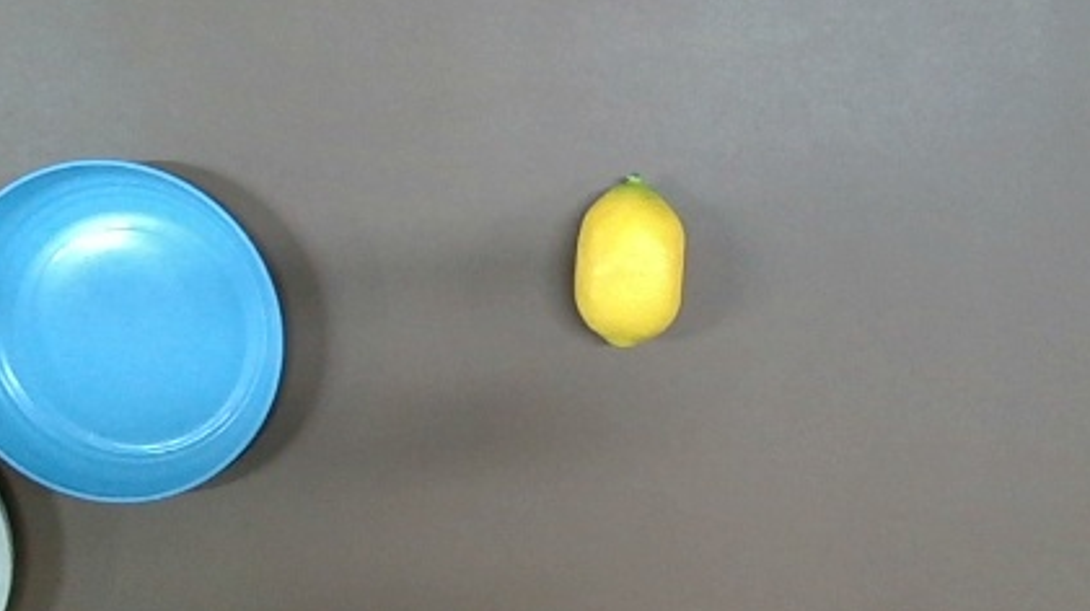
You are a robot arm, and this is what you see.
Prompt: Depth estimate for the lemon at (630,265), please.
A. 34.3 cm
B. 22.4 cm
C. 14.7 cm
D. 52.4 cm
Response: D.

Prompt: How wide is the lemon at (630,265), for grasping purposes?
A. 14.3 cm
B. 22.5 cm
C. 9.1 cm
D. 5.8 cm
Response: D.

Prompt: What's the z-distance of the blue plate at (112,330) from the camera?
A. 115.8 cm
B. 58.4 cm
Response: B.

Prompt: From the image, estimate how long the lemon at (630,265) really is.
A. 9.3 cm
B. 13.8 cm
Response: A.

